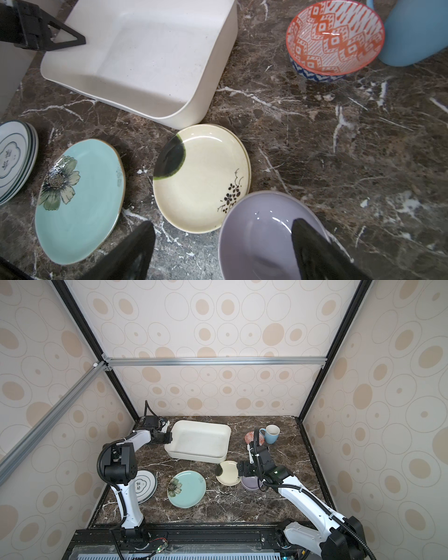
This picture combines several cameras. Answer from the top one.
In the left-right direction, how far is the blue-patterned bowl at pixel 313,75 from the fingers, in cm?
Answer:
right by 12.4
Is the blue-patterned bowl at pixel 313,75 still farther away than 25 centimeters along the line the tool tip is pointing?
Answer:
No.
